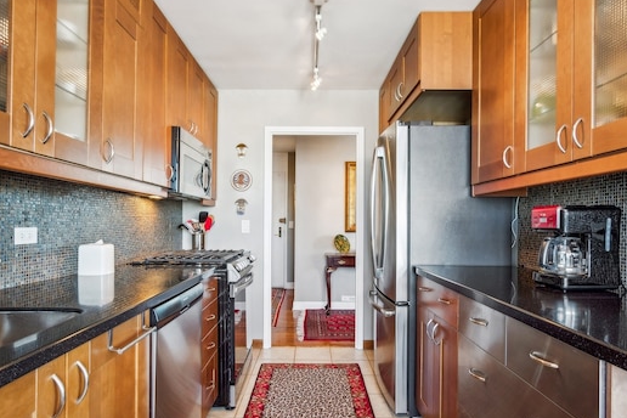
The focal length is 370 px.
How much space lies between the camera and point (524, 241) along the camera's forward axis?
224 cm

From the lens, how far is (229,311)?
2473 millimetres

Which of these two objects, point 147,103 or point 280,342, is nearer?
point 147,103

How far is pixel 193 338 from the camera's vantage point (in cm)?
189

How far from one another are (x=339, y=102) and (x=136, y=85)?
2.05m

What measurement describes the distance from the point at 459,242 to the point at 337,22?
1.58 meters

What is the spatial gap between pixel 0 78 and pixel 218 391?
206cm

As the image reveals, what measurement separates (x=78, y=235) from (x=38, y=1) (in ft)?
3.74

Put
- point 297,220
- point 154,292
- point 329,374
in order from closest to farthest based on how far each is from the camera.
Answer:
point 154,292, point 329,374, point 297,220

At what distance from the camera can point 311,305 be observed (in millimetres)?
5077

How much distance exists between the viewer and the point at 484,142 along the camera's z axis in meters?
2.07

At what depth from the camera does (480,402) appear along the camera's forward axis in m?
1.46

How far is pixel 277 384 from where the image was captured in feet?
9.02

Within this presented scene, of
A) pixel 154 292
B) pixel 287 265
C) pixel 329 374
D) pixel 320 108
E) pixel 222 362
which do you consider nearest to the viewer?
pixel 154 292

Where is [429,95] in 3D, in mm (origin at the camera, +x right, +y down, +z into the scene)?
(743, -729, 2371)

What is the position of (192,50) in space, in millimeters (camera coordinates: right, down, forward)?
(-912, -1195, 2768)

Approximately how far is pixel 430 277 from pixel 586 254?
2.31 feet

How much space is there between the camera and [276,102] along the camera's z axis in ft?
11.7

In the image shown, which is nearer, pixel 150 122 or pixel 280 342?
pixel 150 122

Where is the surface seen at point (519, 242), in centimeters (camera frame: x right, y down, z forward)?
(127, 21, 229)

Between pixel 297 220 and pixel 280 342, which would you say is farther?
pixel 297 220

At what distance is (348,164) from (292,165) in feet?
5.46

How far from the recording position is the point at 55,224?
5.77 feet
